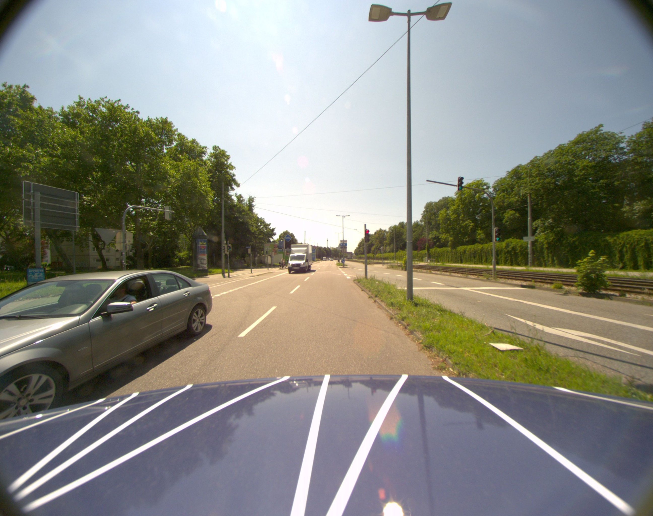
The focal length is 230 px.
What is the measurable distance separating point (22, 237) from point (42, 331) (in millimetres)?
77320

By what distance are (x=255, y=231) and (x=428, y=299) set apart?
49239 mm

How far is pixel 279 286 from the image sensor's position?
14.3 m

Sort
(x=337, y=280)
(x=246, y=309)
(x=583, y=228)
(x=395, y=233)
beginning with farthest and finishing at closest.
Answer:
(x=395, y=233), (x=583, y=228), (x=337, y=280), (x=246, y=309)

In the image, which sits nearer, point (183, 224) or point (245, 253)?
point (183, 224)

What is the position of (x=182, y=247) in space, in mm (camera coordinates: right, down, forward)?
(-40014, -3557, 63166)

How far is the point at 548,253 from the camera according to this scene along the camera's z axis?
2311cm

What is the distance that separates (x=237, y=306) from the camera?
846 centimetres

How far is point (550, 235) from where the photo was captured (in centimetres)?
2245

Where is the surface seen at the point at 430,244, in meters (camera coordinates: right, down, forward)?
(25.06, -4.04, 56.12)

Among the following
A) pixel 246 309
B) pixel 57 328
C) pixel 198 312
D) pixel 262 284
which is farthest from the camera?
pixel 262 284

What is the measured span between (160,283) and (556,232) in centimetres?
3106

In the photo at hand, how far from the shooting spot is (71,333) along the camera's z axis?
8.68ft

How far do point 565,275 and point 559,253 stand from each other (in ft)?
24.9

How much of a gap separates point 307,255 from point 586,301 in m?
22.9

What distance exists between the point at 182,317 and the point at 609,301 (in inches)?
511

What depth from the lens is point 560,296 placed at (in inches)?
369

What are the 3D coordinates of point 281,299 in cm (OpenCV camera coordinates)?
(-196, 163, 962)

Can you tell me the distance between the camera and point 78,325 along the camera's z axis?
277cm

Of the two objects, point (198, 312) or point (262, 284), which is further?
point (262, 284)

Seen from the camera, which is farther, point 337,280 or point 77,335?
point 337,280

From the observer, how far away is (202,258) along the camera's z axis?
25.5m

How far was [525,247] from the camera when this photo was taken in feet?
84.7
